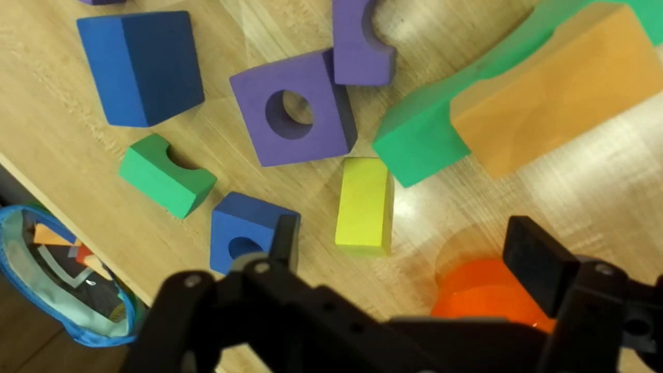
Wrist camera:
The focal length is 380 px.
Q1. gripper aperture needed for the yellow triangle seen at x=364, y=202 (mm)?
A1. 46 millimetres.

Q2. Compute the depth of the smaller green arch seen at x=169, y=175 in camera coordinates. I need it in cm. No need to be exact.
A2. 35 centimetres.

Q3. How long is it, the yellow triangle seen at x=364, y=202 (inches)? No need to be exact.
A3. 3 inches.

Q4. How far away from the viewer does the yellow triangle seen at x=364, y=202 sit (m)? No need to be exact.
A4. 0.31 metres.

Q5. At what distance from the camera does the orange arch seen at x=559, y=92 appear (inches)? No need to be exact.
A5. 6 inches.

